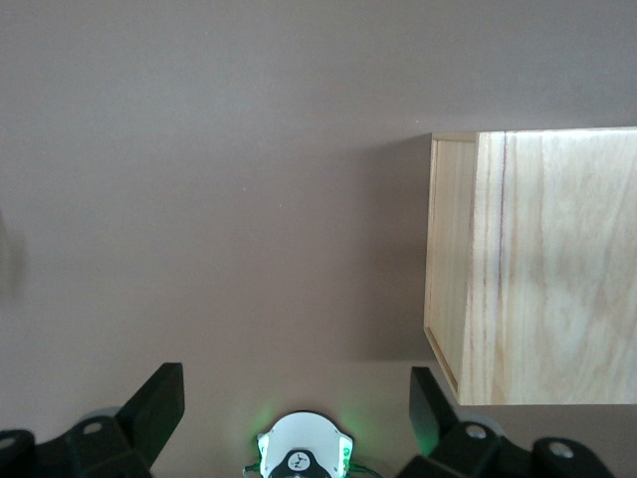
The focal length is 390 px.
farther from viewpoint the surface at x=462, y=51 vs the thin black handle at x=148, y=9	Not in view
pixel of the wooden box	x=537, y=269
